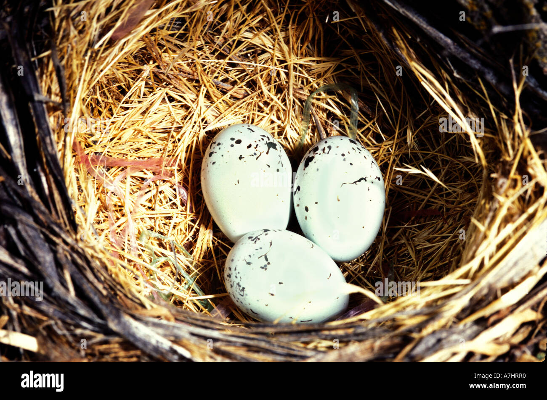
Input: Compute the depth of the speckled egg near (339,197) in camera coordinates. Answer in a sentence.
Output: The depth of the speckled egg near (339,197) is 8.4 cm.
Input: From the camera, how far is pixel (242,36)? Answer in a sentence.
Output: Looking through the camera, pixel (242,36) is about 9.5 cm away.
Input: Guess how far pixel (187,271) is from the lens. Answer in a sentence.
Output: The camera's distance to pixel (187,271) comes out to 9.3 cm.
Input: In this picture, how far from the camera is pixel (134,162)? Answer in a sentence.
Output: Along the camera's viewing axis, pixel (134,162) is 9.3 cm out.
Input: How far from the camera would you say pixel (112,203) is? Answer in a sentence.
Output: In this image, the depth of pixel (112,203) is roughly 9.2 cm.
Input: Could you work out the distance between the speckled egg near (339,197) and pixel (242,36)? Answer in a sentence.
Output: Measured in 3D, the distance from the speckled egg near (339,197) to pixel (242,36) is 3.4 cm.
